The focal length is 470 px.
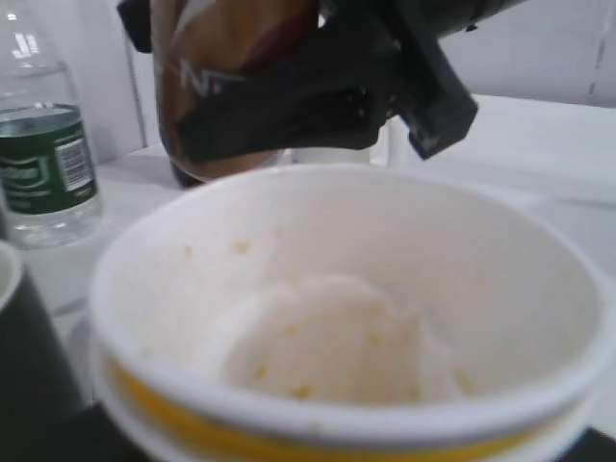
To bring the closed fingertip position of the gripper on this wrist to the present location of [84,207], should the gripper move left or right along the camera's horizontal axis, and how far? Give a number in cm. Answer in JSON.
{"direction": "left", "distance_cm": 15.0}

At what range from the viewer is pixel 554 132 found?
0.487m

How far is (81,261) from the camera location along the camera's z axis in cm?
29.4

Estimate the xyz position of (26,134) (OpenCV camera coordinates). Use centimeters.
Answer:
(-16.7, -4.8, 28.4)

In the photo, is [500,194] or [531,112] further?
[531,112]

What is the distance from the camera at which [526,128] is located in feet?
1.646

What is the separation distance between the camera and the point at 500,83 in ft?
2.165

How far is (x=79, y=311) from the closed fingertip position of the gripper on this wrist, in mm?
180

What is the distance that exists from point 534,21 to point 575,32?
0.052 meters

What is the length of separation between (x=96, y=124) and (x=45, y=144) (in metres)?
0.157

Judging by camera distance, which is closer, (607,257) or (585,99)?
(607,257)

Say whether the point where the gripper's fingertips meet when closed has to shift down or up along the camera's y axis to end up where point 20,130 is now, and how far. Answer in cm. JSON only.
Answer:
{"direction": "up", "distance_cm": 8.5}

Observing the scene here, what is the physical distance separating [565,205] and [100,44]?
1.338 feet

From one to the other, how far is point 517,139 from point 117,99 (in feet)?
1.283

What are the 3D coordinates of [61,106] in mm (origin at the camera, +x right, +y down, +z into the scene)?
(-154, -68, 299)

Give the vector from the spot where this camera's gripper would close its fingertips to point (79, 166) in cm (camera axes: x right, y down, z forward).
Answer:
(-15.0, -6.6, 18.8)

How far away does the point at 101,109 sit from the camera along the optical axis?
440mm

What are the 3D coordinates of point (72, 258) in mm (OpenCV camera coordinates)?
(-147, 27, 298)

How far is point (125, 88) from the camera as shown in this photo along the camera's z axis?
45.9cm

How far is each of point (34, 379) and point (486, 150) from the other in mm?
420

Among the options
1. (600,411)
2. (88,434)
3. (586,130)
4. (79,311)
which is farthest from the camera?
(586,130)

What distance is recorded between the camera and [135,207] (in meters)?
0.369

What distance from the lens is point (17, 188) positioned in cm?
28.9

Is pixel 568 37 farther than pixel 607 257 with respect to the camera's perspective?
Yes

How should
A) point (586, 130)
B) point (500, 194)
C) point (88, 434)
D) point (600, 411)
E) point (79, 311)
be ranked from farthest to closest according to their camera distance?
point (586, 130) → point (500, 194) → point (79, 311) → point (600, 411) → point (88, 434)

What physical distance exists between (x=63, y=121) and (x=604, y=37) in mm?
582

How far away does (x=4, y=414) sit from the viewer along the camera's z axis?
0.116 metres
